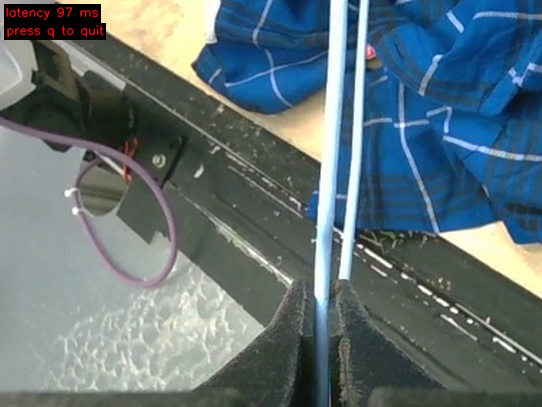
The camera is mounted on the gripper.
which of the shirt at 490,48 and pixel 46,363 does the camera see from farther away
pixel 46,363
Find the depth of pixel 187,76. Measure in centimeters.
~61.7 centimeters
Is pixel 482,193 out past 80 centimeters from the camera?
nope
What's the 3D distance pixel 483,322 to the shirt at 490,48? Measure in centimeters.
~19.4 centimeters
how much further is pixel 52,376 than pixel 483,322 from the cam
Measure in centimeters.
~28.2 centimeters
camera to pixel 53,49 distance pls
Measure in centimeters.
~55.2 centimeters
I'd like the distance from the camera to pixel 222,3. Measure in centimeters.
~47.2 centimeters
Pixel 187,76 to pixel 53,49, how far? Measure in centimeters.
~13.1 centimeters
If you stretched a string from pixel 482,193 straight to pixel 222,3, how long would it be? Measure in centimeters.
~25.8 centimeters
